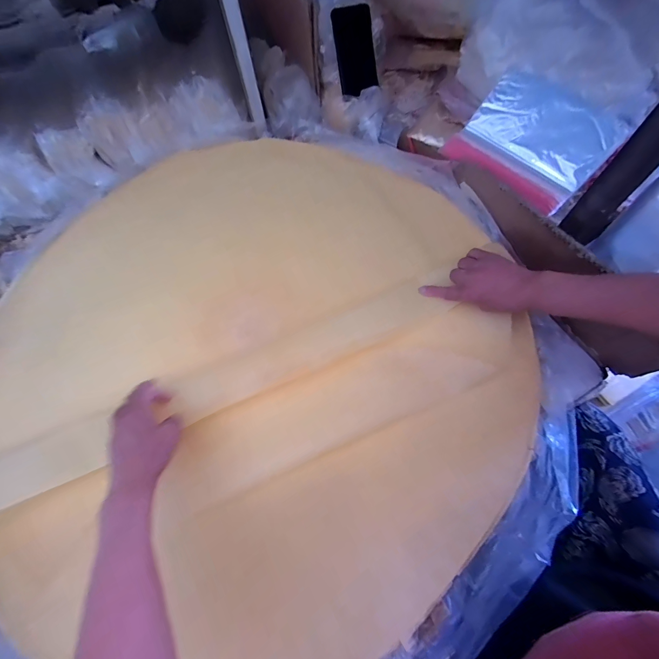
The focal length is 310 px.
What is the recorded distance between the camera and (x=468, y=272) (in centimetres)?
43.6

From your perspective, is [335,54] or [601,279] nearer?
[601,279]

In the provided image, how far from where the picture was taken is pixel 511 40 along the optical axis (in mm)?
485

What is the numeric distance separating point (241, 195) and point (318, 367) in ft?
1.303

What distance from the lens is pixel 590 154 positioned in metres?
0.461

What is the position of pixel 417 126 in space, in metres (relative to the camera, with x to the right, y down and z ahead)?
(0.169, -0.390, 0.586)

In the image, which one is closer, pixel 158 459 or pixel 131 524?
pixel 131 524

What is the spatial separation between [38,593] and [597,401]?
944mm

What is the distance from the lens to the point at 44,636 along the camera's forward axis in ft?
1.156

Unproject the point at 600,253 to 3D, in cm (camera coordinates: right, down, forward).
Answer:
(36.1, -10.1, 40.7)

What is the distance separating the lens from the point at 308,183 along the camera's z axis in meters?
0.617

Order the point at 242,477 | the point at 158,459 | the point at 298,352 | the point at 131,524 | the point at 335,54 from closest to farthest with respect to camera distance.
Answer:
the point at 131,524 < the point at 158,459 < the point at 242,477 < the point at 298,352 < the point at 335,54

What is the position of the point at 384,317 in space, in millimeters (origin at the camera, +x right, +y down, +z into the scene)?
(83, -18, 463)

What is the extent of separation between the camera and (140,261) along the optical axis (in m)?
0.571

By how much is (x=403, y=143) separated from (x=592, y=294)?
460mm

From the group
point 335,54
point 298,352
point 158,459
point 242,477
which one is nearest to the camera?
point 158,459

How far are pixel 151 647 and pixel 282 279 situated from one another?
16.83 inches

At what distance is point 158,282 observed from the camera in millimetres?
558

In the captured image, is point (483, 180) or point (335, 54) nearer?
point (483, 180)

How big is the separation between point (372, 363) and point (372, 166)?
0.430 m

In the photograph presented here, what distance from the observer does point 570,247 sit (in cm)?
39.7

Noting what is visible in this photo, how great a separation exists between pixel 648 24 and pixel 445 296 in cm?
56.1

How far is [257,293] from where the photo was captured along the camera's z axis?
0.501 metres
